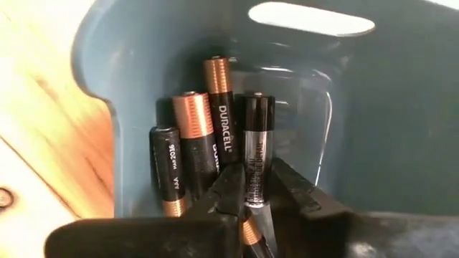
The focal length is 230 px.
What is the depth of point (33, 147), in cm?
8.9
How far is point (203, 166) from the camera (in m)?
0.102
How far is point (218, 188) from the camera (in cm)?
7.5
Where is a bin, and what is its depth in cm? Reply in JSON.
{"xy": [328, 78], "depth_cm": 11.7}
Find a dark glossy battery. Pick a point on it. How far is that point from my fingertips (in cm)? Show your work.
Where the fingertips would meet: pixel (255, 169), depth ≈ 10.9 cm
Dark glossy battery: pixel (165, 135), depth ≈ 9.7 cm
Ahead = object depth - fingertip depth = 9.7 - 10.9 = -1.2 cm
Right of the fingertips ≈ -3.9 cm
Down from the fingertips ≈ -1.6 cm
Straight-line distance = √(ahead² + right² + down²) = √((-1.2)² + (-3.9)² + (-1.6)²) = 4.4 cm
